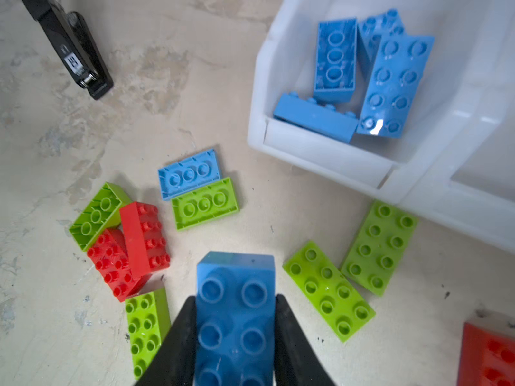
Question: With y pointing up, when moving the mouse from the blue studded rectangular brick located at [334, 71] to the green lego located at [326, 287], is the vertical offset negative or positive?
Answer: Negative.

Question: Which way, rightward or leftward in the camera's view, must the blue studded rectangular brick located at [334, 71] be slid to knock into the blue lego located at [236, 278]?
Answer: Leftward.

Question: If a gripper meant to grasp the leftmost of the blue lego located at [236, 278] or the blue studded rectangular brick located at [334, 71] in the image slipped onto the other one, which did it end up grasping?
Answer: The blue studded rectangular brick.

